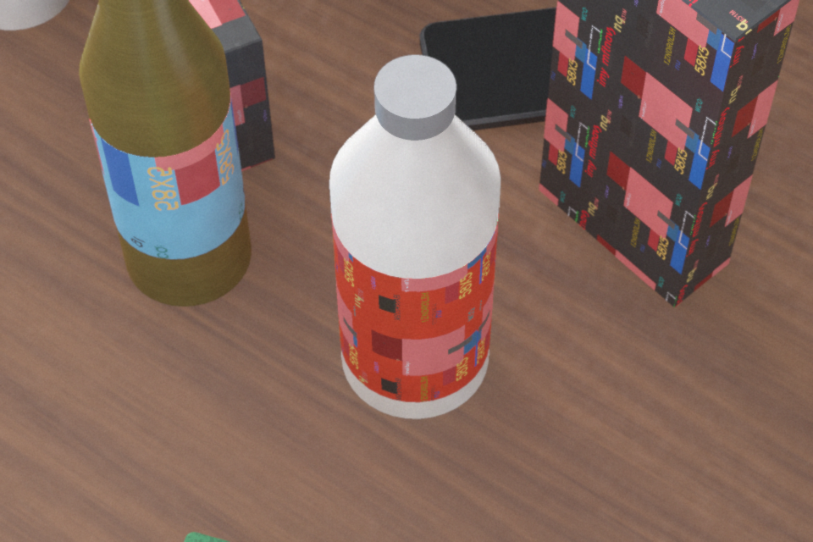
Could you estimate how far the bottle at (x=415, y=246) is from the camera? Tell me briefly. Somewhere near 67.7 cm.
What would you say the width of the bottle at (x=415, y=246) is? Answer in a sentence. It's about 6.5 cm across.
